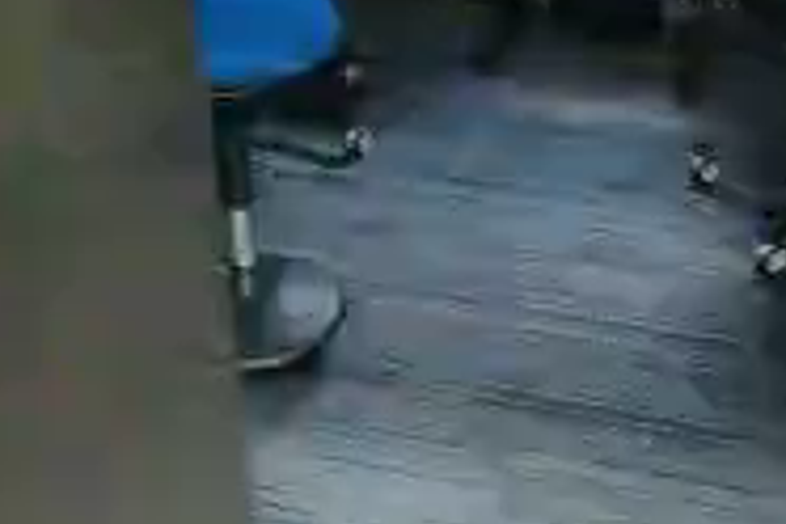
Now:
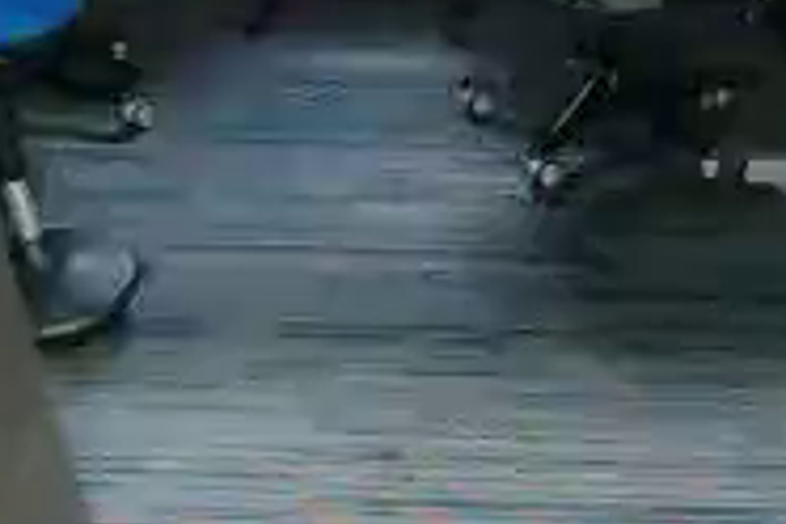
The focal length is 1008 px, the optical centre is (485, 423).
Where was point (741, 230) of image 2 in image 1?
out of view
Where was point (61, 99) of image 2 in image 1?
[284, 117]
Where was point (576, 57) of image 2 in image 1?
out of view
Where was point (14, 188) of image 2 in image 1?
[240, 212]
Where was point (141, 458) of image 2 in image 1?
[319, 515]
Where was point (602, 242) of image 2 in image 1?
out of view
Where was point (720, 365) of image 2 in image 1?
out of view
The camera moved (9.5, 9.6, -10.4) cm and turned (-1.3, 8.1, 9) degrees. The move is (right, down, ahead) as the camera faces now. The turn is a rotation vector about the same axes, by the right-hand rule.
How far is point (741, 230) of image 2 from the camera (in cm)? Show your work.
Same point in image 1: out of view, so can't triangulate
Estimated depth ≈ 201.0 cm
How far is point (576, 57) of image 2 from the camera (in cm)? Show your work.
Same point in image 1: out of view, so can't triangulate
Estimated depth ≈ 252.5 cm
